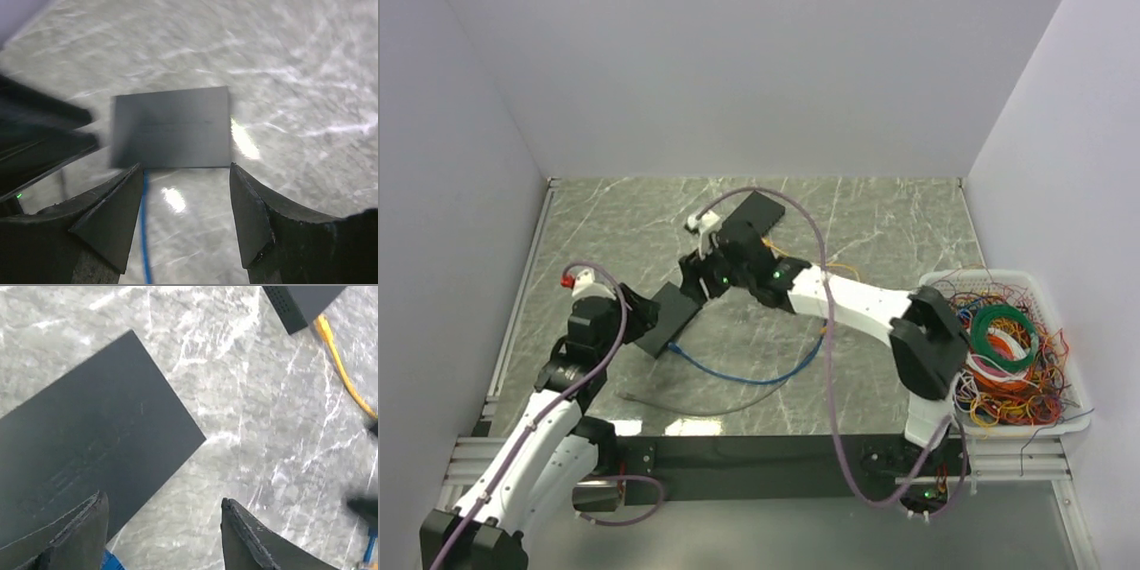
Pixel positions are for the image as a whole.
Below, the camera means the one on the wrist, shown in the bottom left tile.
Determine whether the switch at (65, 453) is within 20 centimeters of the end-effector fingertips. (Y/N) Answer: Y
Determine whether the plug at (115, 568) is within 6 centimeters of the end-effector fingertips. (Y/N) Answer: N
